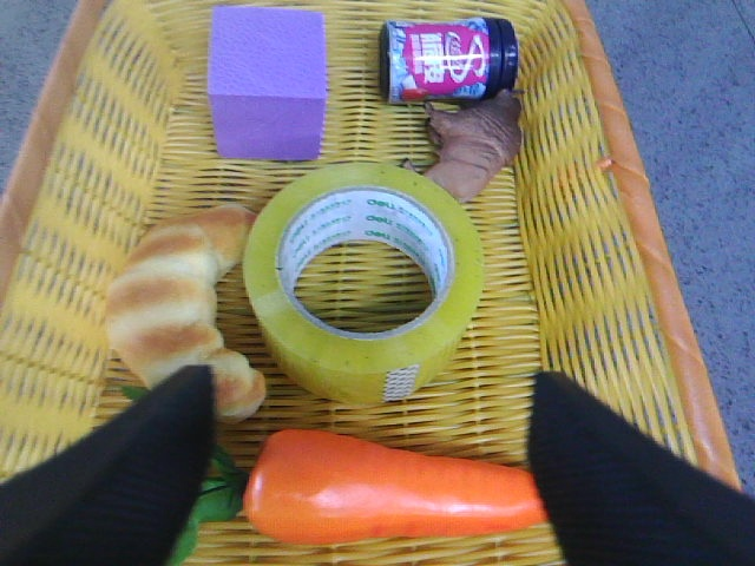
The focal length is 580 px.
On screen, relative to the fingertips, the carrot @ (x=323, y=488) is lower.
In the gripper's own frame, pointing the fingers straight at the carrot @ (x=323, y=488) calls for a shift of 2.3 centimeters to the left and 9.1 centimeters down.
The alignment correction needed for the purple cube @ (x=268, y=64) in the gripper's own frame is 6.0 centimeters to the left and 6.4 centimeters up.
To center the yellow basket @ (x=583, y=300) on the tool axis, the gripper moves 10.0 centimeters to the right and 4.5 centimeters down.
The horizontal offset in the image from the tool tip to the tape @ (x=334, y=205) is 2.4 centimeters to the left.
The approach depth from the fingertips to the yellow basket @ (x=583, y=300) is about 16.9 centimeters.
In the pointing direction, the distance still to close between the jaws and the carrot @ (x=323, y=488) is 8.7 centimeters.
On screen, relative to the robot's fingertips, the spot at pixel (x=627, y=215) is higher.
